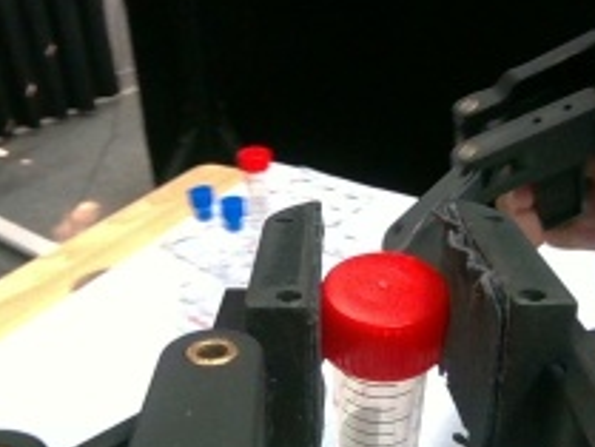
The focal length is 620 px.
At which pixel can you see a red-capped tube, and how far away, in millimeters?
(380,434), 96 millimeters

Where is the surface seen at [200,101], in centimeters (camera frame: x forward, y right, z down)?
(153.2, -23.5, -29.9)

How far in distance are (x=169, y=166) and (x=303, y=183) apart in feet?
4.110

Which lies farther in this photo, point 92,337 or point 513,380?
point 92,337

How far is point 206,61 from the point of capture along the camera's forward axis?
58.00 inches

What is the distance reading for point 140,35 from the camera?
152.1 centimetres

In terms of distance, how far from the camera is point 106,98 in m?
2.738

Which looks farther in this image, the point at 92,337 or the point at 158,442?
the point at 92,337

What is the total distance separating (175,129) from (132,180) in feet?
1.660

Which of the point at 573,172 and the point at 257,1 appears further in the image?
the point at 257,1

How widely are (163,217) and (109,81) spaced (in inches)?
88.03

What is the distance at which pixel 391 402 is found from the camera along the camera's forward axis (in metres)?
0.092

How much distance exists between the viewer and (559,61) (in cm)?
20.0

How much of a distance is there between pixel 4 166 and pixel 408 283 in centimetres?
234.8

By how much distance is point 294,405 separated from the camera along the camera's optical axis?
0.253ft

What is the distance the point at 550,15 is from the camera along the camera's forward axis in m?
0.882

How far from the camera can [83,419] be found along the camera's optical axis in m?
0.389

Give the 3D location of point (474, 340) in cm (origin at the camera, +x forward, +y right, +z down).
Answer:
(8.0, 2.3, 1.5)
